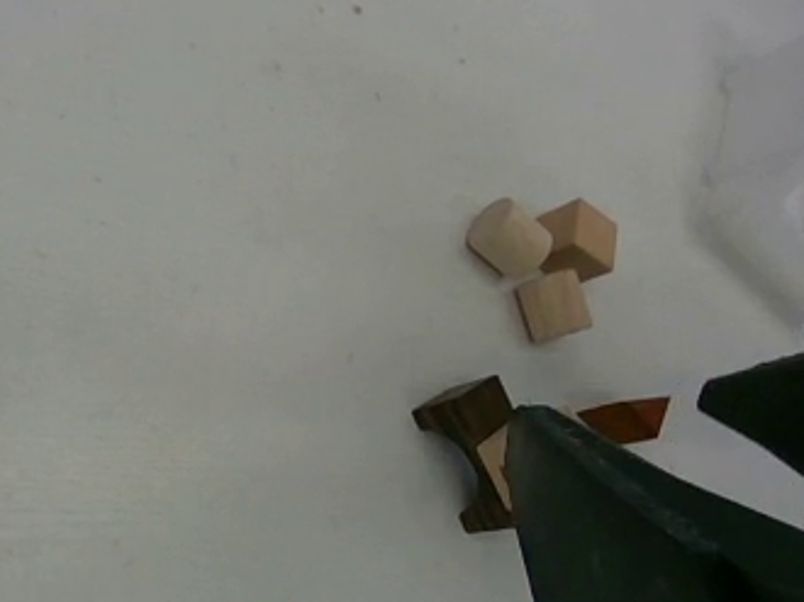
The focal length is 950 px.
The pale tan cylinder right or left of gripper?
1: right 2: left
-> 1
Is my hand over to the right of the tan cube at (581, 232)?
1: No 2: Yes
-> 1
